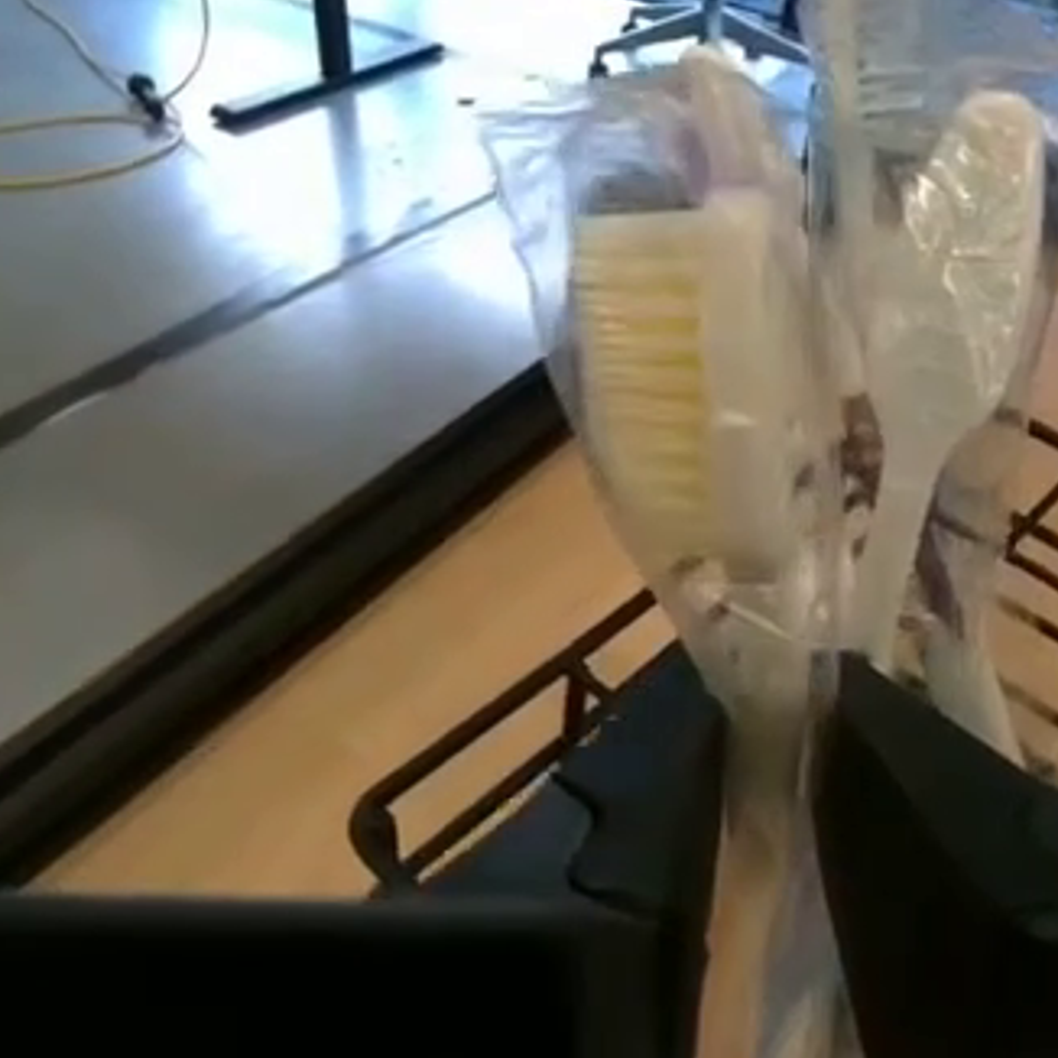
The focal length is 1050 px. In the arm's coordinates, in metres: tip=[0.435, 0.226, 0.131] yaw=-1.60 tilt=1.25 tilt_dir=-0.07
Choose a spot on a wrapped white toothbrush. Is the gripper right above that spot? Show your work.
Wrapped white toothbrush: at (666, 371)
Spot straight below the gripper: (759, 693)
Error right in the picture: about -0.013 m
Error up in the picture: about 0.011 m
Picture right, in the arm's axes = (cos(yaw), sin(yaw)) = (cos(-1.60), sin(-1.60)) = (-0.029, -1.000)
Picture up, in the arm's axes = (-sin(yaw), cos(yaw)) = (1.000, -0.029)
Move = error right * picture right + error up * picture up = -0.013 * (-0.029, -1.000) + 0.011 * (1.000, -0.029) = (0.011, 0.013) m
Target = tip + move = (0.435, 0.226) + (0.011, 0.013) = (0.446, 0.239) m
Length of the move = sqrt(0.011^2 + 0.013^2) = 0.017 m
Lined up (within 0.02 m)? 0.017 < 0.02, so yes
